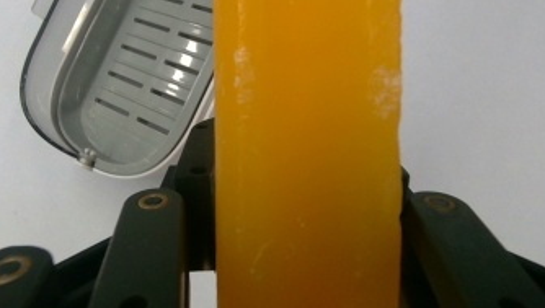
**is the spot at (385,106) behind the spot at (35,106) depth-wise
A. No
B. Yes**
A.

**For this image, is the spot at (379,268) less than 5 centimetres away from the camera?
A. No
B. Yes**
A.

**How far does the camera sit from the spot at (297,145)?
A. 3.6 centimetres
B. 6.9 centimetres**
B.

